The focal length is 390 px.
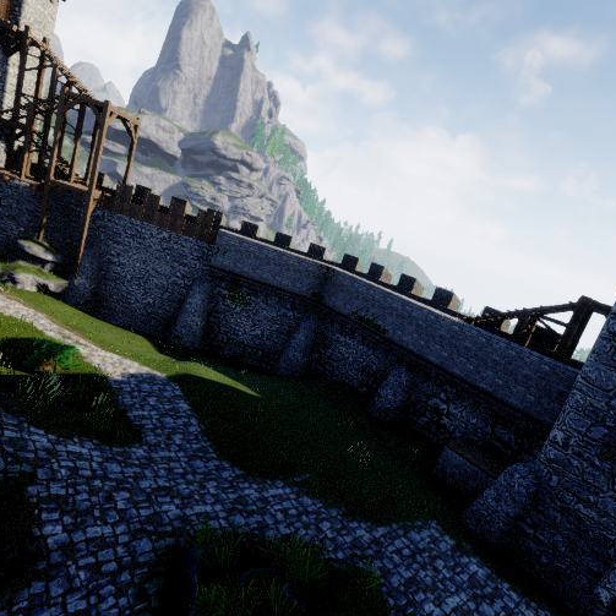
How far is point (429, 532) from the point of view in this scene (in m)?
13.7

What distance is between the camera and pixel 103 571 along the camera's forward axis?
28.6 ft

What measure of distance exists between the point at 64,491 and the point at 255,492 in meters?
5.51

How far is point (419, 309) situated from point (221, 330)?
589 inches

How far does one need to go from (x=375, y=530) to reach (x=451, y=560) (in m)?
2.64

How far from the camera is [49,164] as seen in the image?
1069 inches

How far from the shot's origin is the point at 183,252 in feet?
94.0

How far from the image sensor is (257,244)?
90.4 feet

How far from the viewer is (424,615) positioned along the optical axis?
34.9 ft

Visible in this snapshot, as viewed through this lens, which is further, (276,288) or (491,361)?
(276,288)

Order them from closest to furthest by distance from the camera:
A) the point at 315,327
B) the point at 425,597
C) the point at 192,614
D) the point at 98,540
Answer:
the point at 192,614
the point at 98,540
the point at 425,597
the point at 315,327

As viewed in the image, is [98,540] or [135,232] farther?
[135,232]

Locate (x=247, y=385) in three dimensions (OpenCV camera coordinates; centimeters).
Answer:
(-331, 428, 2174)

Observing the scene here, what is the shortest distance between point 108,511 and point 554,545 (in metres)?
14.3

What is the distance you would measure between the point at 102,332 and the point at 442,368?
2061cm

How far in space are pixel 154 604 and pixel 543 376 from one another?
16438 millimetres

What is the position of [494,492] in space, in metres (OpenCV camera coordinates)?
(7.13, 7.08, 14.70)

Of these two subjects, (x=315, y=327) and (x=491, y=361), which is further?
(x=315, y=327)

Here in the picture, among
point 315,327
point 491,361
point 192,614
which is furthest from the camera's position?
point 315,327

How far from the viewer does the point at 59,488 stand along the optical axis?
995 cm

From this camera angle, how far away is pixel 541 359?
17053 millimetres

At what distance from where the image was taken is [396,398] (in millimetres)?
21865

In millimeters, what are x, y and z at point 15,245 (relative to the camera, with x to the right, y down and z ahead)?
(-20387, -4343, 27957)
